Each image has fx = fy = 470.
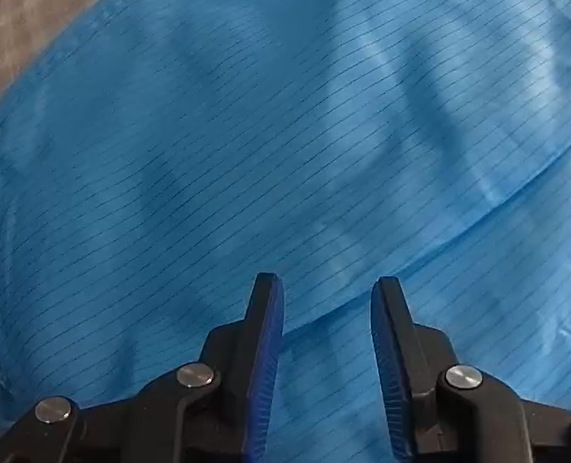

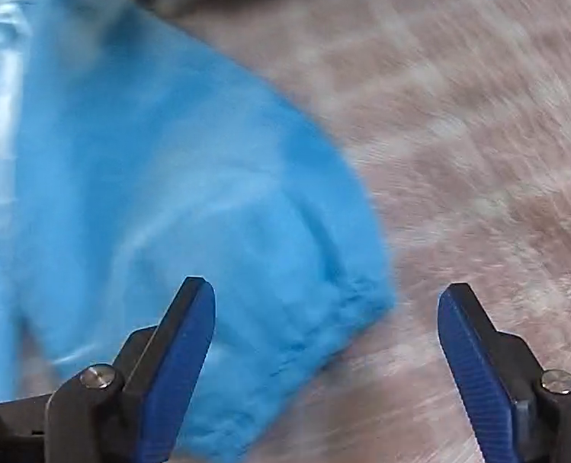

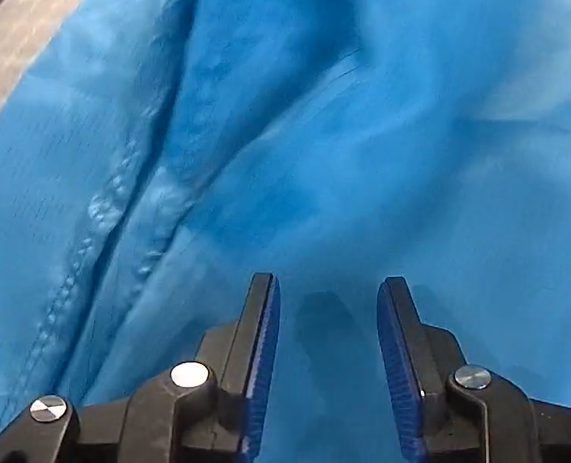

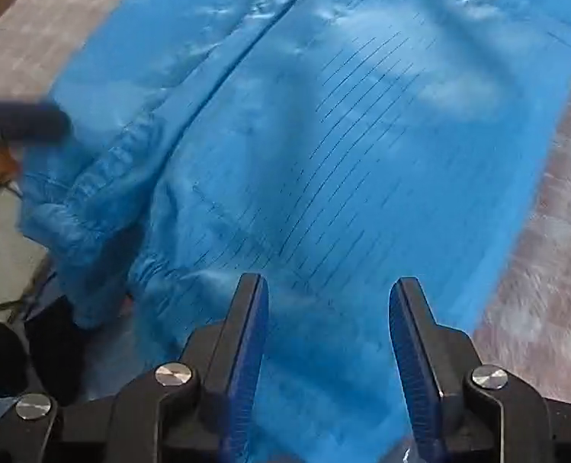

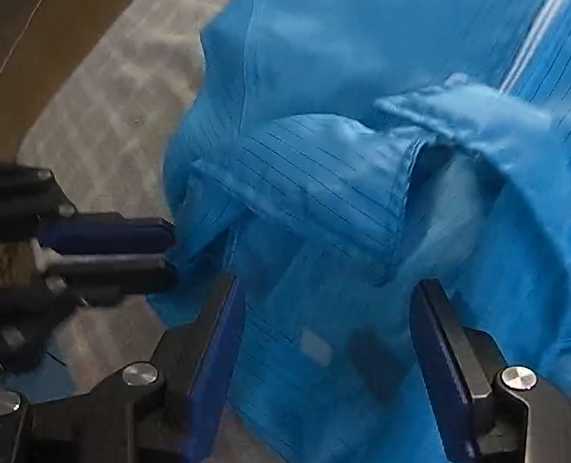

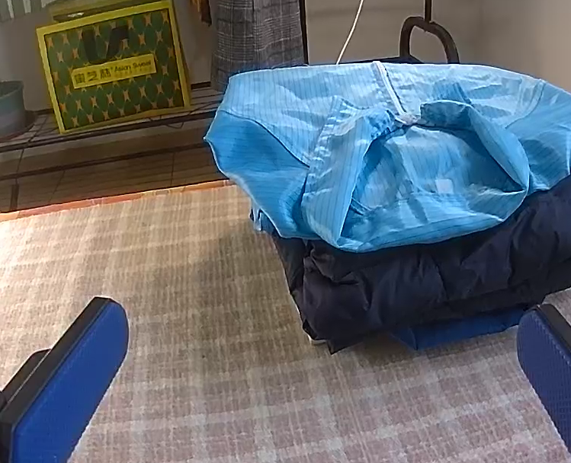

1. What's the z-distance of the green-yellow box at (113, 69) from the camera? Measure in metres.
1.004 m.
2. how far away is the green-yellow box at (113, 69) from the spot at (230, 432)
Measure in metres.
0.938 m.
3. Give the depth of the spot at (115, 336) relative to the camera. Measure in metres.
0.110 m.
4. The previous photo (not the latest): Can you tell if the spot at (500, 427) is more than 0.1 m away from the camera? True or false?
False.
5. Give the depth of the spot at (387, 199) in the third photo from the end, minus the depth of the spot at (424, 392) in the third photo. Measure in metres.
0.085 m.
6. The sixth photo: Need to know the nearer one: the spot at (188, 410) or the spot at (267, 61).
The spot at (188, 410).
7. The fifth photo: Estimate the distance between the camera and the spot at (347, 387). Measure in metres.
0.147 m.
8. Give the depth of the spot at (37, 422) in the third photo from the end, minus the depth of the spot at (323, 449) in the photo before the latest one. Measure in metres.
-0.077 m.
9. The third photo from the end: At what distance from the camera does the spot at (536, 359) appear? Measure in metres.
0.146 m.
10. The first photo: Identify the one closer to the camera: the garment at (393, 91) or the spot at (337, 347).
The spot at (337, 347).
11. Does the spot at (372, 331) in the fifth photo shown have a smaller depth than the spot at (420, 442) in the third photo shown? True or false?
False.
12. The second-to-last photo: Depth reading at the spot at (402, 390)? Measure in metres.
0.131 m.
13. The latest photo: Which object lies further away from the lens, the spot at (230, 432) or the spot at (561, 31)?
The spot at (561, 31).
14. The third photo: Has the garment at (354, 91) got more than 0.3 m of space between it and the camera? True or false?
False.
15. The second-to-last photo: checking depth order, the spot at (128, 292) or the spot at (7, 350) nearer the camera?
The spot at (7, 350).
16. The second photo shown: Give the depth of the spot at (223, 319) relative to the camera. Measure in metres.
0.162 m.
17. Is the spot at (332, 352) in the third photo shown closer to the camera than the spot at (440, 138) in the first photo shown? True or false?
True.
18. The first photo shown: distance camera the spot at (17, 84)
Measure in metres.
0.189 m.
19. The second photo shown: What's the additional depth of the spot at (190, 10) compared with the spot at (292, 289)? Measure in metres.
0.131 m.
